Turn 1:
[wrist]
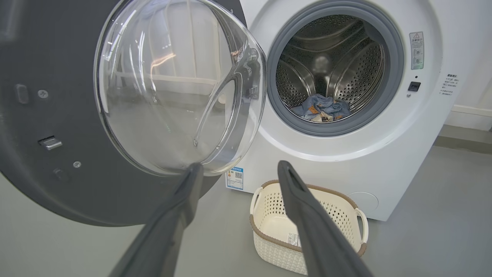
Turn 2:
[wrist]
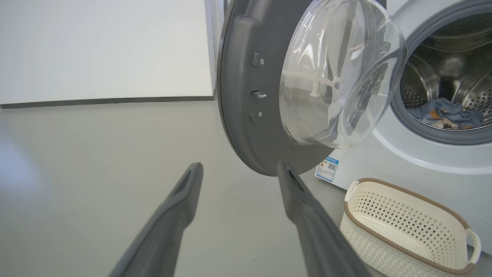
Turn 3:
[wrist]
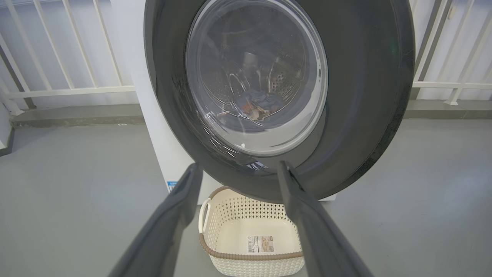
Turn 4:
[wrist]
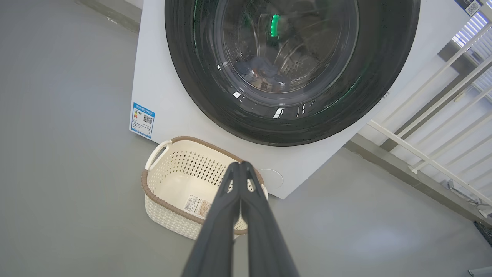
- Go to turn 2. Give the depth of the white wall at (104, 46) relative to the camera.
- 144.0 cm or so.
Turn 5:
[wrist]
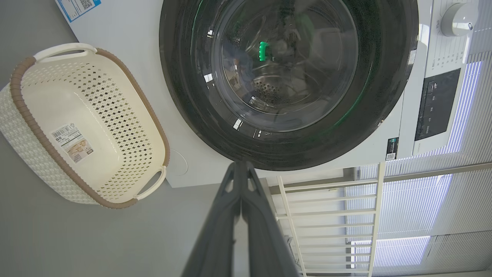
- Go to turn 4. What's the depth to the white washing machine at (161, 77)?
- I'd estimate 46.2 cm.
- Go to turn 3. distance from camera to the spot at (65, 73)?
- Depth: 115.0 cm.
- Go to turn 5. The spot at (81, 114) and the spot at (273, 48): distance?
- Approximately 44.9 cm.
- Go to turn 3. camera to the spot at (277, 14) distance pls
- Somewhere near 38.3 cm.
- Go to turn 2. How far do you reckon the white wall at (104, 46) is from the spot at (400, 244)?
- Somewhere around 207.0 cm.
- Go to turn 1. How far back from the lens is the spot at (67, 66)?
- Maybe 15.9 cm.
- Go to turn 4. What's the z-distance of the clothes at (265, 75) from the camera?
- Depth: 45.8 cm.
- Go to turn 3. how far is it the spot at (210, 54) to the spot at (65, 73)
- ~129.6 cm
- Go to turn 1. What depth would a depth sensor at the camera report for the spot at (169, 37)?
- I'd estimate 21.5 cm.
